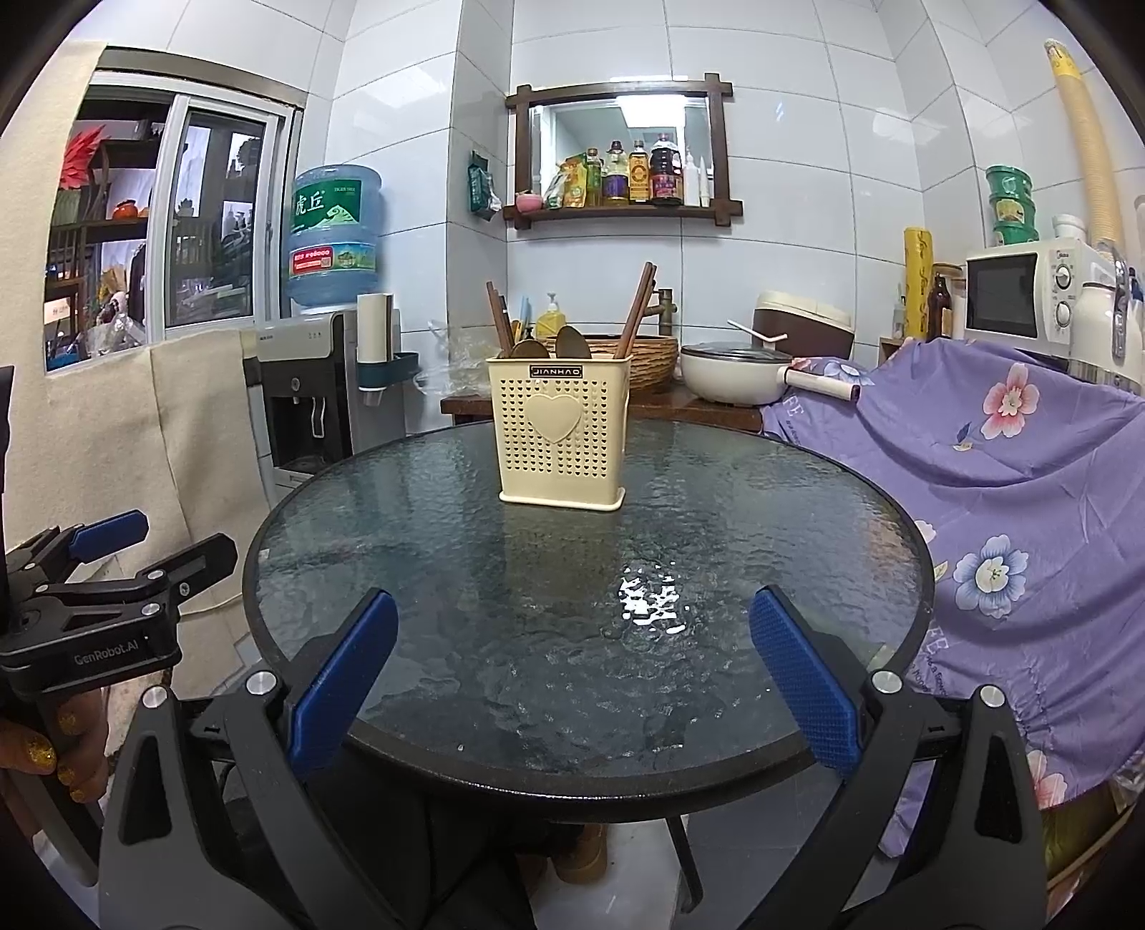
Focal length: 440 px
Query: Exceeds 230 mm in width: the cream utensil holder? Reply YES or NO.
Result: NO
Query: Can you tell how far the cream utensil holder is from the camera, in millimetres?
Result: 446 mm
